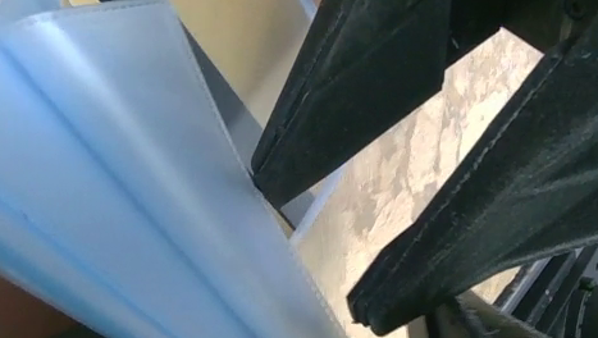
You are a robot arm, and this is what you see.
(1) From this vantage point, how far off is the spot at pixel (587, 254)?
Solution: 40.7 cm
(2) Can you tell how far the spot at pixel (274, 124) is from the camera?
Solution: 12.0 cm
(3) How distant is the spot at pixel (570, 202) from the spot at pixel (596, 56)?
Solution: 4.1 cm
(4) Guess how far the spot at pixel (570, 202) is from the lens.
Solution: 10.7 cm
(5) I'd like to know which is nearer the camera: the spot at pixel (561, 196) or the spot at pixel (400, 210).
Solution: the spot at pixel (561, 196)
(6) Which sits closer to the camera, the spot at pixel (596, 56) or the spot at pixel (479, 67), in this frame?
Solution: the spot at pixel (596, 56)
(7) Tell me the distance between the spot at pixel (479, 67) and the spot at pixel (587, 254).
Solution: 22.4 cm
